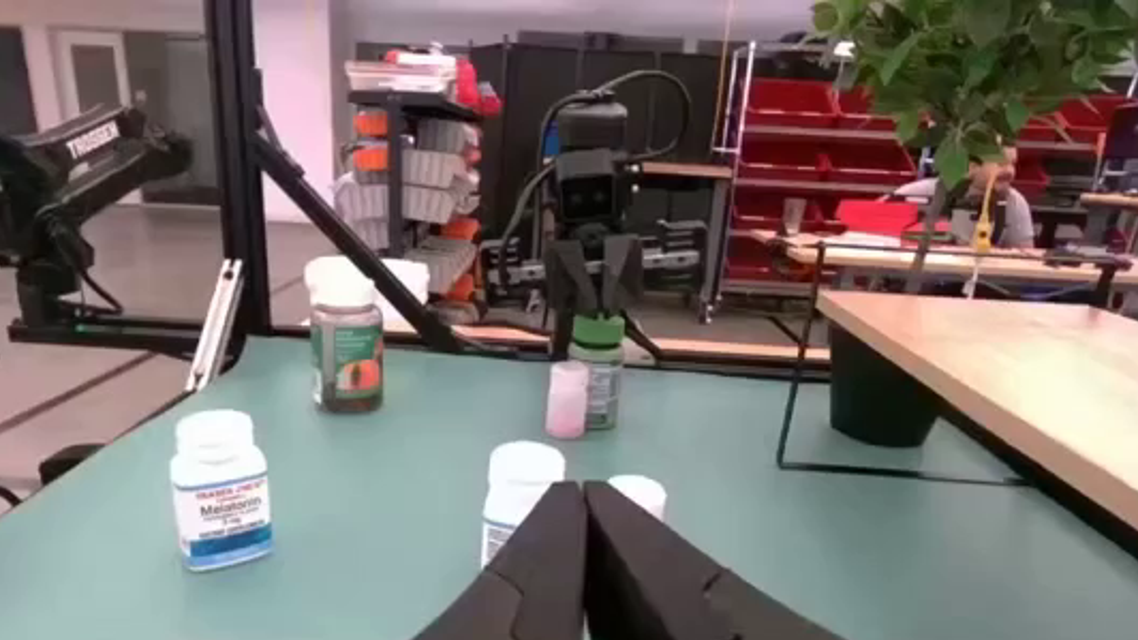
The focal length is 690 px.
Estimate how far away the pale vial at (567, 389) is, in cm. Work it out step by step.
Physical size ≈ 6.6 cm
Opposite edges: (564, 438), (570, 361)
Size in pixels = √((570 − 564)² + (438 − 361)²) = 77 px
Distance from the camera = focal length × physical size / size in pixels = 690 × 6.6 / 77 = 59.1 cm
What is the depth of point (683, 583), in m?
0.070
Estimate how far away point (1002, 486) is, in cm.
55.1
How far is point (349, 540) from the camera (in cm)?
43.1
